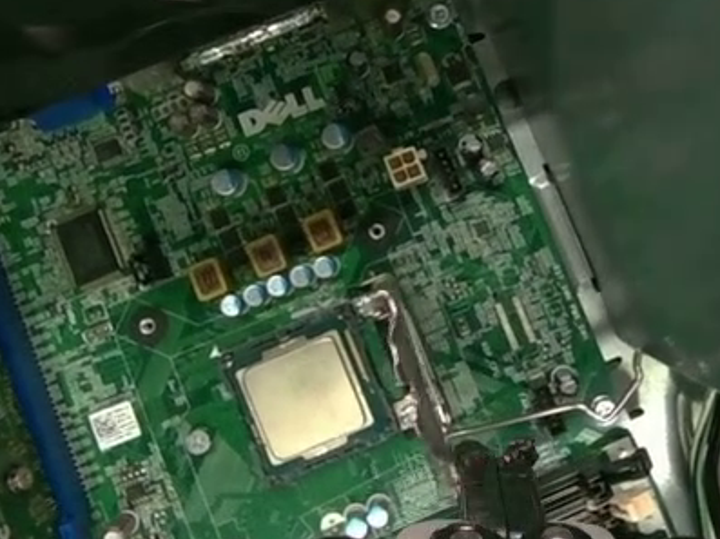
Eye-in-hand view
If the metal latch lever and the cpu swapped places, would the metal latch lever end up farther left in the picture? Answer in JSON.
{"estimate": "yes"}
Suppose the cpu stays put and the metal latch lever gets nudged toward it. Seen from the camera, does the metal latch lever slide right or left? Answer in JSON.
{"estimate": "left"}
